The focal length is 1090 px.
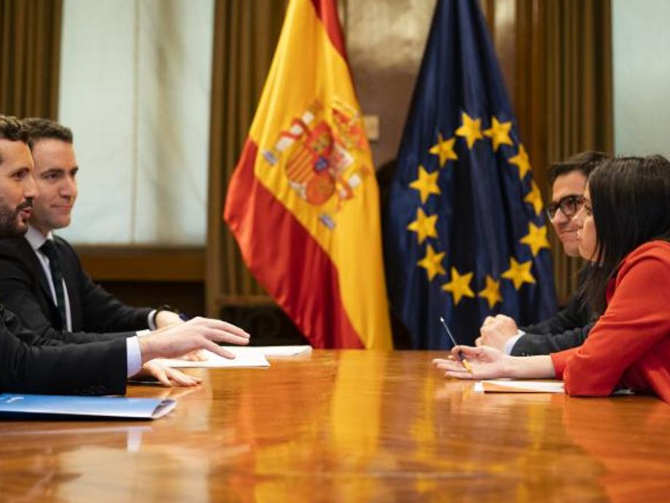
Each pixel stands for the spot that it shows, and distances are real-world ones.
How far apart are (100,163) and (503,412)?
11.4 feet

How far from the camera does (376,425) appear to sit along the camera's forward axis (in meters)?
1.88

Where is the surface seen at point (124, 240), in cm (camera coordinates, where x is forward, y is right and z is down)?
(520, -101, -5)

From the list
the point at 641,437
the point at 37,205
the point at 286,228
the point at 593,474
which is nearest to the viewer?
the point at 593,474

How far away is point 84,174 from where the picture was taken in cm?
517

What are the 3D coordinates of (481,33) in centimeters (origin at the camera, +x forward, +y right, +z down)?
(454, 61, -90)

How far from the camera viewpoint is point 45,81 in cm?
507

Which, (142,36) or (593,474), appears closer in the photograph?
(593,474)

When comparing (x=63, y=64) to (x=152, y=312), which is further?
(x=63, y=64)

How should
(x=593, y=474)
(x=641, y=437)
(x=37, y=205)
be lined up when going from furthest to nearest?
(x=37, y=205), (x=641, y=437), (x=593, y=474)

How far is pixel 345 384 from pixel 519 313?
6.78 ft

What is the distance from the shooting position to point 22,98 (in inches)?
198

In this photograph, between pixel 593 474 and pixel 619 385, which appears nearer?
pixel 593 474

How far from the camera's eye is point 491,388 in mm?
2393

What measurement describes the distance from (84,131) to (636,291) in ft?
11.2

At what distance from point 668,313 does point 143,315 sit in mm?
1965

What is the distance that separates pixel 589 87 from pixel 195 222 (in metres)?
1.92

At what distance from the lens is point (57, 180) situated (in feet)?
12.0

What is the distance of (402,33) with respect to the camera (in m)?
4.97

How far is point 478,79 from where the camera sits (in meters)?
4.53

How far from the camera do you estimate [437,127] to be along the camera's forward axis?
4567 millimetres

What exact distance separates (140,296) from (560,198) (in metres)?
2.42

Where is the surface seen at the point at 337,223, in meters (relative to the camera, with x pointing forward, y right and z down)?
(4.47, 0.01, -0.11)
